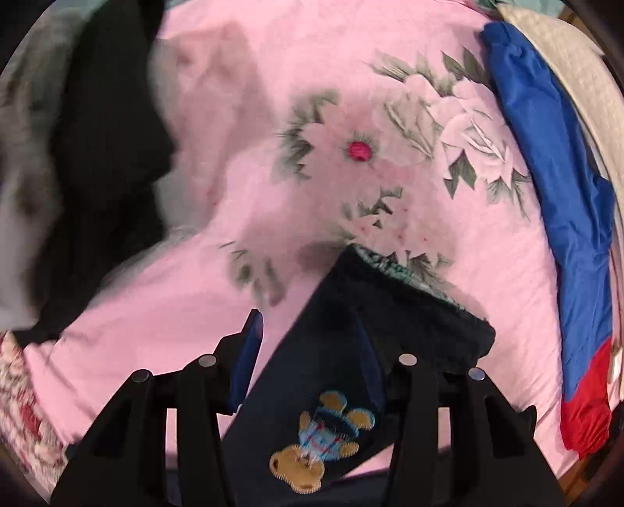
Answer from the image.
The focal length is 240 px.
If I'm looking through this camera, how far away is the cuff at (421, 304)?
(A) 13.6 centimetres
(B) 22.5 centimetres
(A) 13.6 centimetres
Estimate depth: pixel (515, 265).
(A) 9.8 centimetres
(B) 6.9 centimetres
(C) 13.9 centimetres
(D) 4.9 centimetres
(C) 13.9 centimetres
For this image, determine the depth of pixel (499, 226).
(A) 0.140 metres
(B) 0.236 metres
(A) 0.140 metres
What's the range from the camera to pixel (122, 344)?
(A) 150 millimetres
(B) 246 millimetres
(A) 150 millimetres
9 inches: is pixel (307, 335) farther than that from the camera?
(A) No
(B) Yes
(A) No
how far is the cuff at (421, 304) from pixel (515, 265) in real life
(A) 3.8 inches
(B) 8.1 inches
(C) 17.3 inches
(A) 3.8 inches
